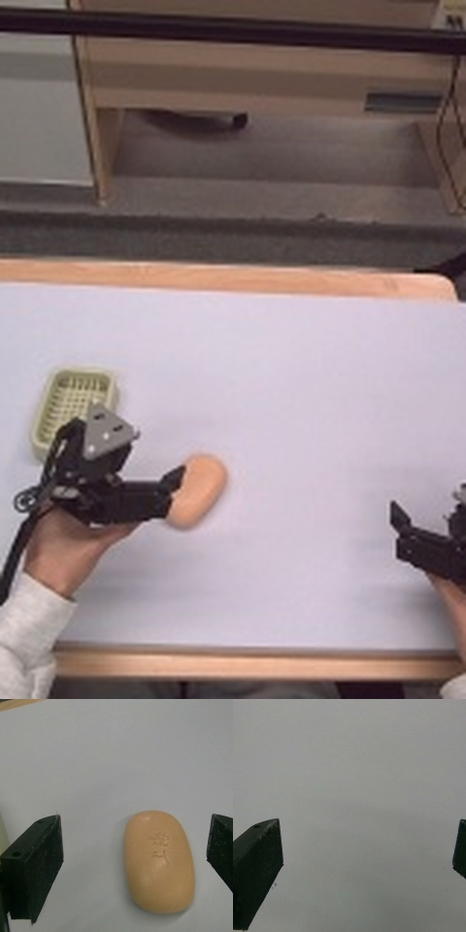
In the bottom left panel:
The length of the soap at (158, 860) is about 9 cm.
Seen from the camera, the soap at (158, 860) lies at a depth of 17 cm.
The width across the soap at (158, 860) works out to 6 cm.
